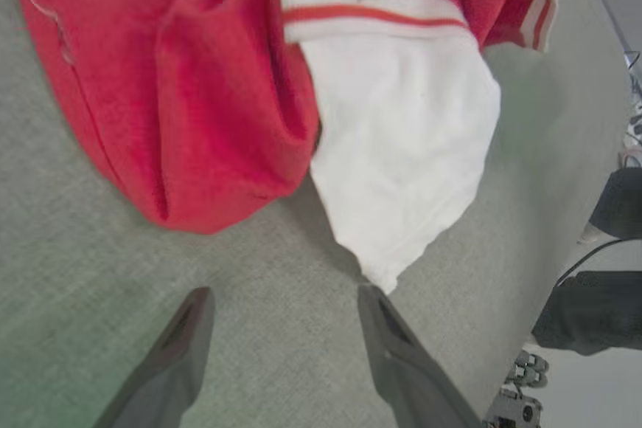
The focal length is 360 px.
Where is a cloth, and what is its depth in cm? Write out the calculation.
Pixel: (180, 78)
Opposite edges: (70, 124), (282, 39)
Span in the image = √((282 − 70)² + (124 − 39)²) = 228 px
Physical span ≈ 7.5 cm
Depth = focal length × physical span ÷ span in the image = 360 × 7.5 ÷ 228 = 11.8 cm
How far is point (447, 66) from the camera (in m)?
0.152
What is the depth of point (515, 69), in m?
0.265
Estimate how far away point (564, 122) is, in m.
0.297
